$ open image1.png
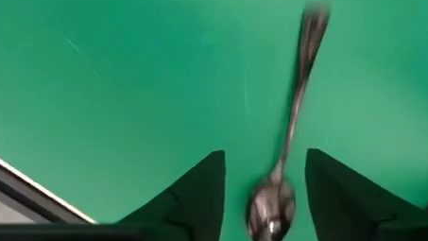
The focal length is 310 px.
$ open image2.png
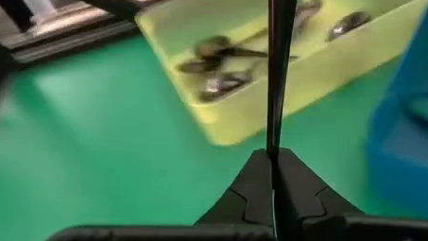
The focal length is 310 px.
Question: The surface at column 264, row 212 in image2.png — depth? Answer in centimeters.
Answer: I'd estimate 6.3 cm.

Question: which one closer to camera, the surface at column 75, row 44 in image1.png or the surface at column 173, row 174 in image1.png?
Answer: I'd say the surface at column 75, row 44 in image1.png.

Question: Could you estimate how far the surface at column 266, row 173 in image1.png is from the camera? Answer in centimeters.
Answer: Depth: 24.5 cm.

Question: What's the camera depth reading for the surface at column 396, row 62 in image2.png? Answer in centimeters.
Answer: Depth: 31.1 cm.

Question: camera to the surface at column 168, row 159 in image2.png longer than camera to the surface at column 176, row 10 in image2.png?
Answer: no

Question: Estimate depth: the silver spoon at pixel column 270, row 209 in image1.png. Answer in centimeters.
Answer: 24.3 cm, roughly.

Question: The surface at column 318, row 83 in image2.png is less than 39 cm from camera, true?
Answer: yes

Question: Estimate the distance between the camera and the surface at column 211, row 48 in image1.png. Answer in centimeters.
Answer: Estimated at 20.8 cm.

